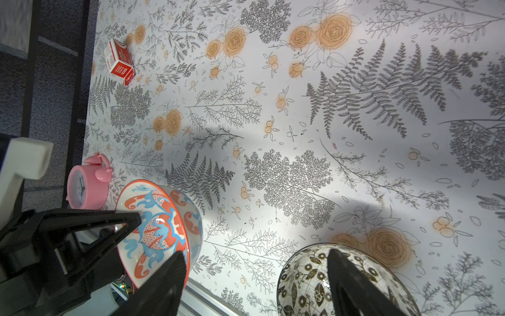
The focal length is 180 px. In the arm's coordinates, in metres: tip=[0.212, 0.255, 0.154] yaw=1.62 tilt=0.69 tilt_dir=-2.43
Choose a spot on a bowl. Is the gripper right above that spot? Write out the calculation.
Bowl: pixel (169, 232)
Where the gripper would land: (308, 208)
Gap right in the image ≈ -0.162 m
Gap up in the image ≈ -0.030 m
Image right, in the arm's axes = (cos(yaw), sin(yaw)) = (cos(1.62), sin(1.62)) = (-0.049, 0.999)
Image up, in the arm's axes = (-sin(yaw), cos(yaw)) = (-0.999, -0.049)
Move = gap right * image right + gap up * image up = -0.162 * (-0.049, 0.999) + (-0.030) * (-0.999, -0.049) = (0.038, -0.160) m
Goal = tip + move = (0.212, 0.255) + (0.038, -0.160) = (0.250, 0.095) m
Length of the move = sqrt(0.038^2 + (-0.160)^2) = 0.164 m
Lined up (within 0.02 m)? 0.164 >= 0.02, so no
